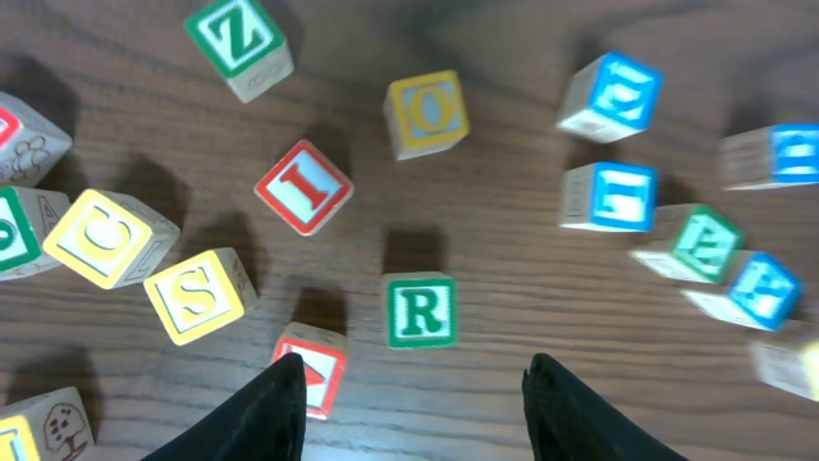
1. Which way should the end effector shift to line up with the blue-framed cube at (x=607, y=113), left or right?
Right for the blue-framed cube at (x=607, y=113).
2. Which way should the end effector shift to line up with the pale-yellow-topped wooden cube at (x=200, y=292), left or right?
Left for the pale-yellow-topped wooden cube at (x=200, y=292).
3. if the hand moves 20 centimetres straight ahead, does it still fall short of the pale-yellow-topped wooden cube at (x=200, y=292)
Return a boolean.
False
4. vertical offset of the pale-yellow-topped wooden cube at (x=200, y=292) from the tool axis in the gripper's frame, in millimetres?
The gripper should go 22 millimetres down.
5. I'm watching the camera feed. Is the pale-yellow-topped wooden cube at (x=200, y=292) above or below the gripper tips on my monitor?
The pale-yellow-topped wooden cube at (x=200, y=292) appears above the gripper tips in the image.
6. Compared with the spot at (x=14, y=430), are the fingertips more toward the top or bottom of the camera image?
The fingertips are nearer the top of the camera image than the spot at (x=14, y=430).
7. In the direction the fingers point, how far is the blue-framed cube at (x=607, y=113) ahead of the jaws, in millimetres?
Approximately 126 millimetres.
